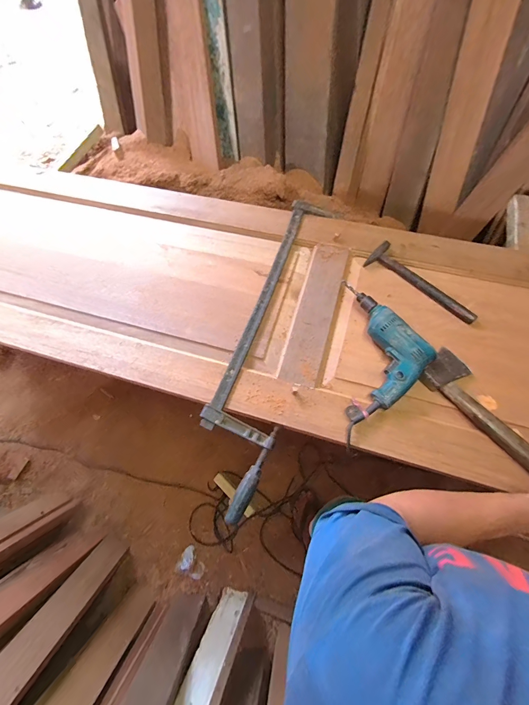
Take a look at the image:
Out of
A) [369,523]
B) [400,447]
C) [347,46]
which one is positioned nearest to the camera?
[369,523]

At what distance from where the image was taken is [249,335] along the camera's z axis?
29.78 inches

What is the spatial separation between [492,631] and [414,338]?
22.50 inches

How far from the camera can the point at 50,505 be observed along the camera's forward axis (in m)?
1.347

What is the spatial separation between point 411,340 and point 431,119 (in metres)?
0.844

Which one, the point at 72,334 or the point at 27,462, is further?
the point at 27,462

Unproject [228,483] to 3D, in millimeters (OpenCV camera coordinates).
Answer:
(-152, 547, 1343)

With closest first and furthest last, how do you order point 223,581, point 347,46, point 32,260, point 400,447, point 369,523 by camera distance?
point 369,523 → point 400,447 → point 32,260 → point 347,46 → point 223,581

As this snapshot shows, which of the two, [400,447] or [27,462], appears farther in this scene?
[27,462]

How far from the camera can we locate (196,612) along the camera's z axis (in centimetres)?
119.2

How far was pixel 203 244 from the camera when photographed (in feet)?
2.979

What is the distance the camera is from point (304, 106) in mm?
1108

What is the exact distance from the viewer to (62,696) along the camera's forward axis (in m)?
0.923

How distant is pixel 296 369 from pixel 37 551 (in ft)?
4.161

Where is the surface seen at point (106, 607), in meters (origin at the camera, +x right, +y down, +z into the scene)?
(-0.585, 0.945, 1.189)

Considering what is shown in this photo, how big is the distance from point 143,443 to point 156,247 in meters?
0.951

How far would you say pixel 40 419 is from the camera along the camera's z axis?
5.104ft

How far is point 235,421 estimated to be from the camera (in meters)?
0.689

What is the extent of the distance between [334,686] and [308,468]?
1297 millimetres

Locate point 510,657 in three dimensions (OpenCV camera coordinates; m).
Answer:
(0.132, 0.164, 0.172)

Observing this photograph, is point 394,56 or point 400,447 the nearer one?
point 400,447

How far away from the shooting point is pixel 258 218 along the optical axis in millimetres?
926

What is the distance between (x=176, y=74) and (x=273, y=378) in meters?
1.170
